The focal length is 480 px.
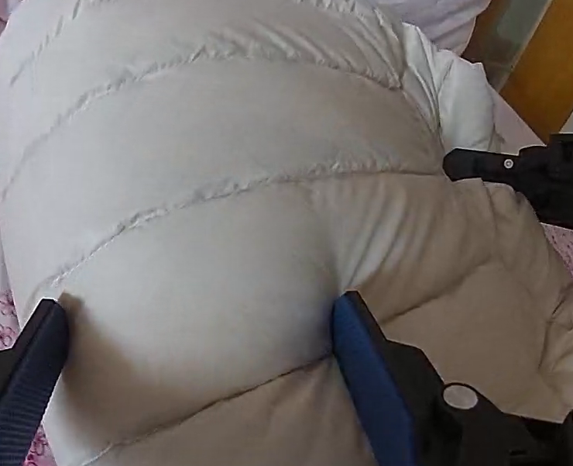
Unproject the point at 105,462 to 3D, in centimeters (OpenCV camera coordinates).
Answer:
(-4.1, 5.7, 10.2)

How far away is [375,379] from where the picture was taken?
0.10m

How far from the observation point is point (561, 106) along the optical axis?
4.941 ft

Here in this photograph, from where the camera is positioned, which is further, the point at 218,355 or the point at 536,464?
the point at 218,355

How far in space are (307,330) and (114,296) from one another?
0.158 ft

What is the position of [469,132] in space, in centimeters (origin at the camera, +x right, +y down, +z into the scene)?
(10.0, -5.1, 24.1)

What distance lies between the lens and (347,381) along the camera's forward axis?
11.1 cm

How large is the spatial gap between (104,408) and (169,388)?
0.02 metres

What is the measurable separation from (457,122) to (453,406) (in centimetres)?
19.4

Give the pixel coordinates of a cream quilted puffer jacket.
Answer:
(204, 160)

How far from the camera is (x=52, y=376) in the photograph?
99mm

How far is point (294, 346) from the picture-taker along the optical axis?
0.375 feet

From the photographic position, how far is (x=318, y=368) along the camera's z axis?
0.12 m

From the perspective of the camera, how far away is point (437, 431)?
78mm

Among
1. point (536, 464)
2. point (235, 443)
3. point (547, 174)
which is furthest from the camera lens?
point (547, 174)

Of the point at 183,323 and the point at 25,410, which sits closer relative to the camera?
the point at 25,410

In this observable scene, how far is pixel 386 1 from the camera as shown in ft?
1.32

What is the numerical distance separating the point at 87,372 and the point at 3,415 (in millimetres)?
37
